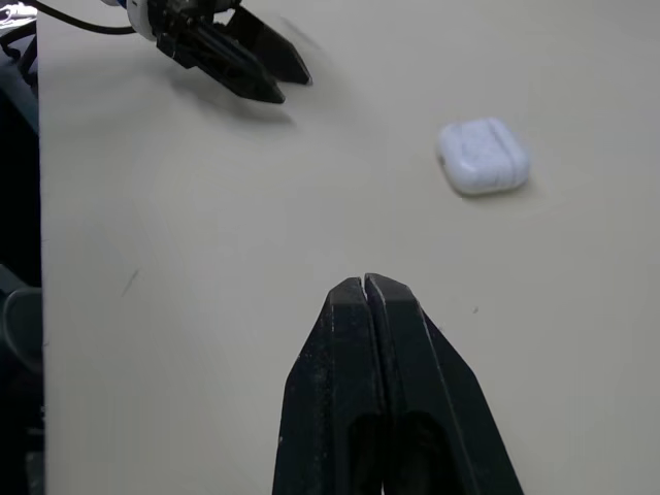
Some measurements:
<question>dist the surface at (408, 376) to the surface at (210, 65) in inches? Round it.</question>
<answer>about 11 inches</answer>
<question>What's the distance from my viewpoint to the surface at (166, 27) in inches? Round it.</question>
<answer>about 10 inches</answer>
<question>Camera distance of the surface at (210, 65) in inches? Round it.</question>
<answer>about 11 inches</answer>
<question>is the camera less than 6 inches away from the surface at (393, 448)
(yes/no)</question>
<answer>yes</answer>
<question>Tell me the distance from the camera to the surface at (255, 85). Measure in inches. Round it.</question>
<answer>about 11 inches</answer>
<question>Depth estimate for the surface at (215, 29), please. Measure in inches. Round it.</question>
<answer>about 10 inches</answer>
